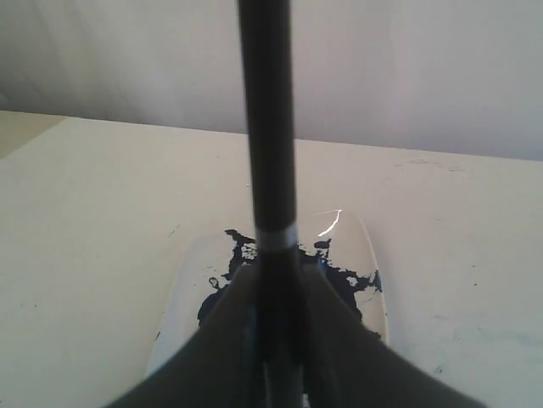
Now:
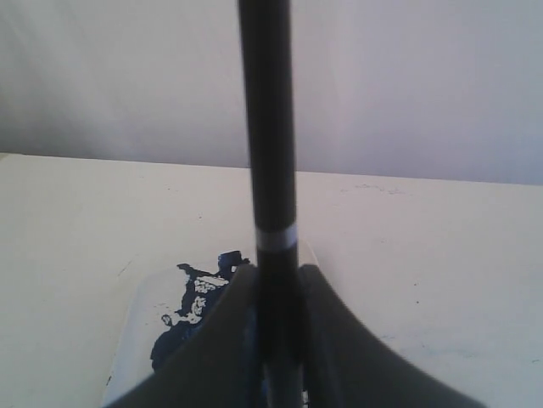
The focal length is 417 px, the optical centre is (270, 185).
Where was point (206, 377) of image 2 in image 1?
on the gripper
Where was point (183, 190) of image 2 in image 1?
[231, 158]
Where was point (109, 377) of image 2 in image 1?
[158, 333]
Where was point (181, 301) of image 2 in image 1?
[229, 265]
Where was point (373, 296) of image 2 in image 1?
[426, 275]
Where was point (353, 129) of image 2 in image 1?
[412, 101]
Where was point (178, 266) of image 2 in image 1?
[226, 231]
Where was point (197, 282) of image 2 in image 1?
[244, 248]
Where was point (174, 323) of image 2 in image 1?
[221, 286]
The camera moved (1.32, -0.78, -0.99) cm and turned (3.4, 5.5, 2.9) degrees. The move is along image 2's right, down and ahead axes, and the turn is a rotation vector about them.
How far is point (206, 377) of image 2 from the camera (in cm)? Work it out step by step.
Same point in image 1: it moves with the camera, so can't triangulate
Depth ≈ 6.8 cm
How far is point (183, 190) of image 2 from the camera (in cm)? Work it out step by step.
Same point in image 1: (231, 158)
Lens distortion: small
With the camera's turn undone = (231, 158) rotated by (-3.4, -5.5, -2.9) degrees = (190, 186)
Disparity in x = 190 - 183 = 7 px, too small to triangulate
Depth ≈ 74.6 cm
